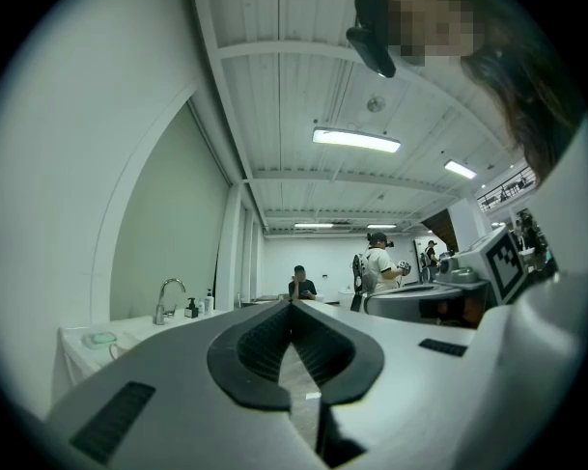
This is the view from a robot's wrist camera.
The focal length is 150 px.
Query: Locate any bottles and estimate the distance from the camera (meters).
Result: x=193, y=307, 0.83 m
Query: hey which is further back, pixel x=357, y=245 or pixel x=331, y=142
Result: pixel x=357, y=245
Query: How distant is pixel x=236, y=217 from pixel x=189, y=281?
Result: 1.23 m
